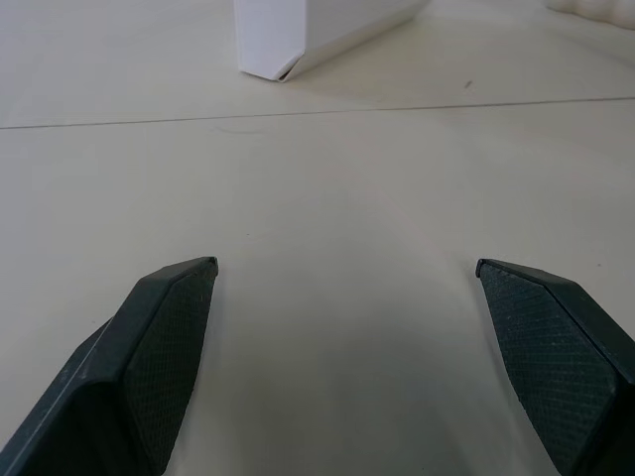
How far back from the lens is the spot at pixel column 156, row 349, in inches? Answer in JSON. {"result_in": 2.6}
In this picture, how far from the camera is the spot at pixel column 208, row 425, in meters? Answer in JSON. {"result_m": 0.082}
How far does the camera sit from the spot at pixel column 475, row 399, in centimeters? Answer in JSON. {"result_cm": 8.9}
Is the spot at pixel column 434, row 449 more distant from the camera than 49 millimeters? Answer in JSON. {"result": true}
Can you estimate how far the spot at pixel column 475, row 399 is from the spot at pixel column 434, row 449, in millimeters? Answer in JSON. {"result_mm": 16}
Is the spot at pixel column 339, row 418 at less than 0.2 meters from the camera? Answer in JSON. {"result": true}
